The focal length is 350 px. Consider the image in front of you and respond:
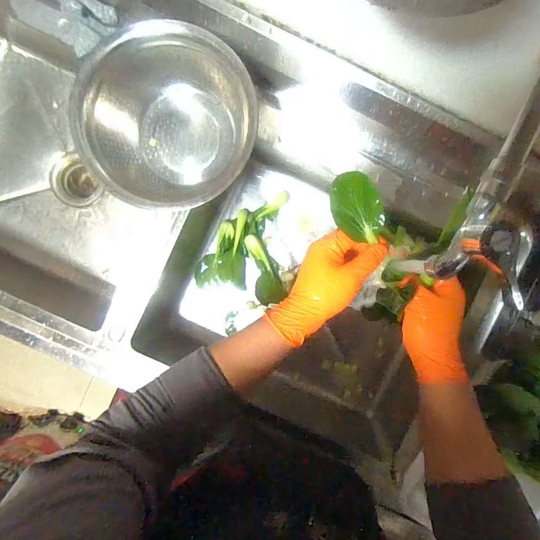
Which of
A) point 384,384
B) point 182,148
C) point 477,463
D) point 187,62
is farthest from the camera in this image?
point 384,384

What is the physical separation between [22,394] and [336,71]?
1788 mm

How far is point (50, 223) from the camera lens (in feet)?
2.761

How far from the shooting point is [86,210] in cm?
81.5

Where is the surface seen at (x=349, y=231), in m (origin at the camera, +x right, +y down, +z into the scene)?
(0.095, -0.044, 0.402)

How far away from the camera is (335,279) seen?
1.278 ft

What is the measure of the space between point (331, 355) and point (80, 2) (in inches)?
30.55

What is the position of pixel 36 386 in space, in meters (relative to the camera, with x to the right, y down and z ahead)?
(-0.992, 0.505, 1.661)

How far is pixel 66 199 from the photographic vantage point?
839mm

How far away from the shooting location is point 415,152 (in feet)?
1.831

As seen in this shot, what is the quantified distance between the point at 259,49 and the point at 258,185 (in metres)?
0.310

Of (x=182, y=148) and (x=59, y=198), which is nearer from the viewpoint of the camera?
(x=182, y=148)

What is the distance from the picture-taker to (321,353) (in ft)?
2.623

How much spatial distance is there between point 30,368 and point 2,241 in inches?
41.43

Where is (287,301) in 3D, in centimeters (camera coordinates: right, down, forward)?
(2.3, 3.6, 40.2)

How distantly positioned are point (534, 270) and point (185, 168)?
0.615m

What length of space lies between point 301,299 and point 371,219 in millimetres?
123

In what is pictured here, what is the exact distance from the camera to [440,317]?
394 mm

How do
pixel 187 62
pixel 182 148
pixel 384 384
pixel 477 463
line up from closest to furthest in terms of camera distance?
pixel 477 463, pixel 187 62, pixel 182 148, pixel 384 384

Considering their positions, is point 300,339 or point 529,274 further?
point 529,274

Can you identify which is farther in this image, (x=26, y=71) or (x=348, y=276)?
(x=26, y=71)

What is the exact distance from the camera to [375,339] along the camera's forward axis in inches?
30.69

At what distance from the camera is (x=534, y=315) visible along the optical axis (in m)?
0.527
